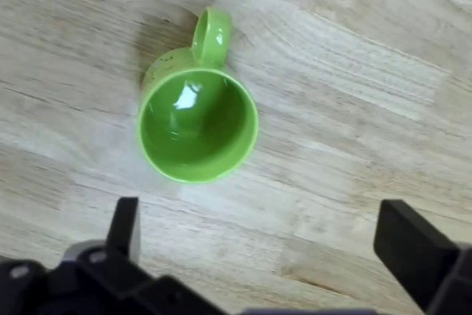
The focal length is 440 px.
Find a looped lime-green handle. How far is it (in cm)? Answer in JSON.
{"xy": [214, 24], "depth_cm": 30.2}
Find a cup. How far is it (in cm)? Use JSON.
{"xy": [198, 114], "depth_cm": 39.3}
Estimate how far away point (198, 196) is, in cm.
43.7
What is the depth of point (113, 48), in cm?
37.6
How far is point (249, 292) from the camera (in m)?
0.490
